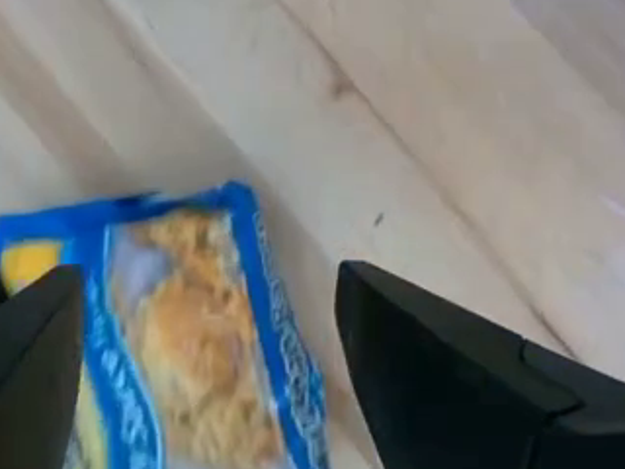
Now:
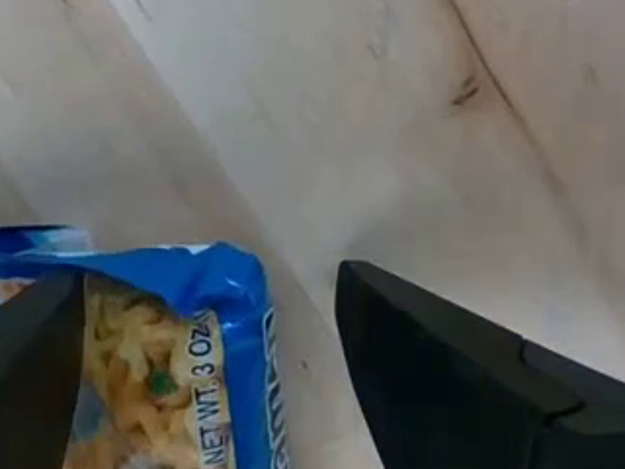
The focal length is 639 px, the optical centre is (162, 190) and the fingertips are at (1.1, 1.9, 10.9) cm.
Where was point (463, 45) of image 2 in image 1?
[332, 67]
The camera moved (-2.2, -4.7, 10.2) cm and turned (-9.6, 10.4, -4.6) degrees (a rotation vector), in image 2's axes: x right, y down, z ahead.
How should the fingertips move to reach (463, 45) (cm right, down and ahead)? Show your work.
Same point in image 1: (332, 67)
Lens distortion: small
Corrected for the turn = (332, 67) rotated by (9.6, -10.4, 4.6) degrees = (231, -33)
Parallax in x = 231 - 463 = -232 px
Pixels from centre = 231 - 162 = 69 px
Depth = (focal length × move right - pixels from centre × move ahead) / parallax = (639 × (-2.2) - 69 × 10.2) / (-232) = (-1405.8 - 703.8) / (-232) = -2109.6 / (-232) = 9.1 cm
Right of the camera = (x - centre x) × depth / focal length = (463 - 162) × 9.1 / 639 = 4.3 cm
Down from the camera = (y - centre y) × depth / focal length = (45 - 190) × 9.1 / 639 = -2.1 cm
Offset = (right, down, depth) - fingertips = (4.3, -2.1, 9.1) - (1.1, 1.9, 10.9) = (3.2, -4.0, -1.8) cm
Between the fingers? no
